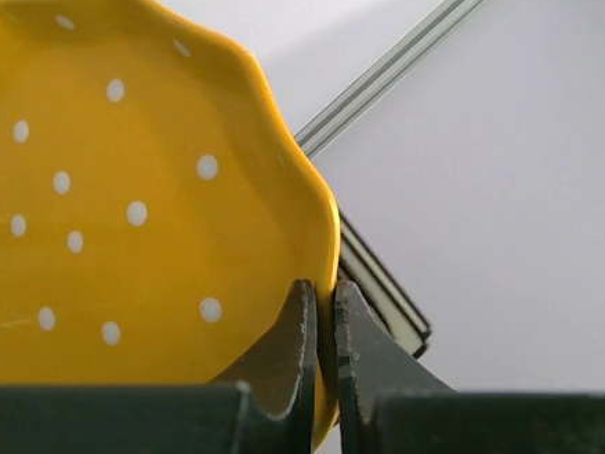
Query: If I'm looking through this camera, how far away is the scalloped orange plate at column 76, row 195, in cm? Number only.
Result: 18.4
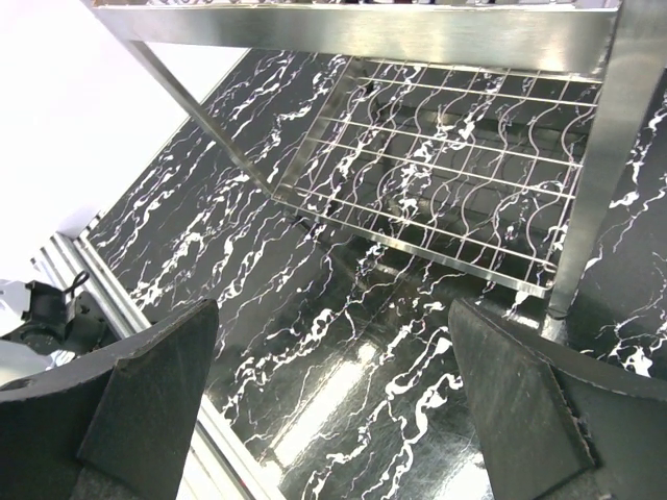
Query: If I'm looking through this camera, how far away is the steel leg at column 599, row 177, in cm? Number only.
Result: 22.5
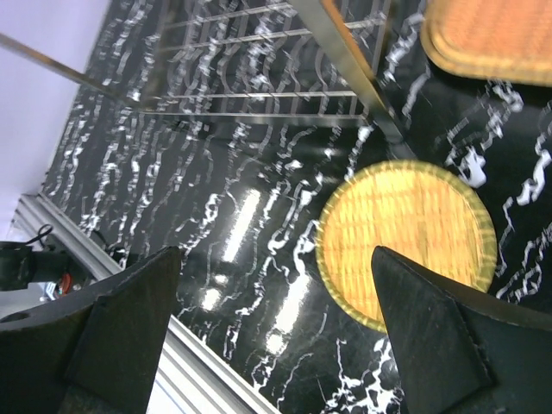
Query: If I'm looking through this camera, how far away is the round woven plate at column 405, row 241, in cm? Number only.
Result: 35.5
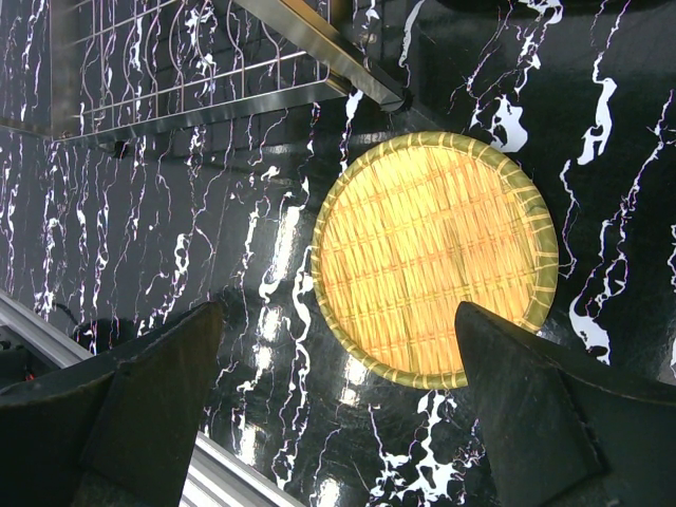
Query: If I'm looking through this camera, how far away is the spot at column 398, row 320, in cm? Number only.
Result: 30.9
